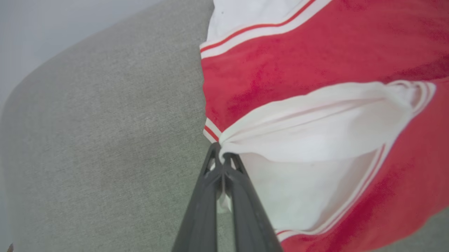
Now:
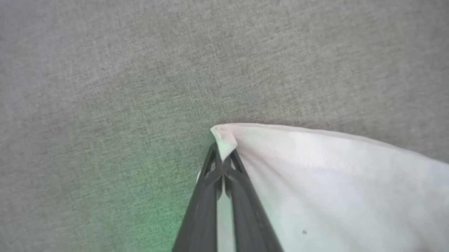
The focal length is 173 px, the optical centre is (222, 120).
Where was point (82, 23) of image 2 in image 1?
[173, 15]
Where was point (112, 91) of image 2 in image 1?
[188, 40]
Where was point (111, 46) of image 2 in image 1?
[188, 21]
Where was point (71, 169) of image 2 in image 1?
[163, 80]
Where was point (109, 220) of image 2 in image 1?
[184, 106]
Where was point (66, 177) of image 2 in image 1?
[160, 85]
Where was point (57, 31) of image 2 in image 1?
[160, 20]
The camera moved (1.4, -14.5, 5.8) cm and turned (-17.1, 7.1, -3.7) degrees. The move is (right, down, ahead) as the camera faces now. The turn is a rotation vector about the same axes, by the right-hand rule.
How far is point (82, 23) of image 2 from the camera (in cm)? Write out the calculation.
In image 1: (173, 15)
Lens distortion: too large to triangulate
Depth by eye ≈ 11.2 cm
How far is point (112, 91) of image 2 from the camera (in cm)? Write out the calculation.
In image 1: (188, 40)
Lens distortion: small
Corrected for the turn = (188, 40) rotated by (17.1, -7.1, 3.7) degrees = (163, -44)
Parallax in y = -44 - 91 = -135 px
Pixels from centre = -44 - 120 = -164 px
Depth = (focal length * move down - pixels from centre * move ahead) / parallax = (173 * (-14.5) - (-164) * 5.8) / (-135) = (-2508.5 - (-951.2)) / (-135) = -1557.3 / (-135) = 11.5 cm
